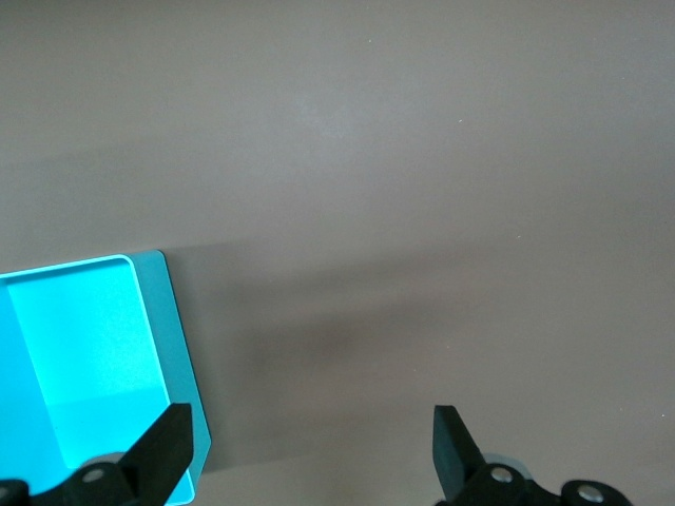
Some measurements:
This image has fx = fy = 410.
Which object, the spot at pixel (553, 375) or the spot at pixel (76, 69), has more distance to the camera?

spot at pixel (553, 375)

What is the true 3D distance from the turquoise box at pixel (79, 358) to the spot at pixel (289, 266)? Answer in inches.

13.0

what is distance of the spot at pixel (169, 283) to the camera
Answer in inches.

21.8

How far is the turquoise box at pixel (79, 358) from me, looking through this camera? Answer in inches.

22.8

Tell me if the spot at pixel (70, 298) is nearer to the camera than 10 inches.

No.

How far do you reckon the spot at pixel (70, 298) is from the spot at pixel (553, 375)? Answer in inches.

27.4

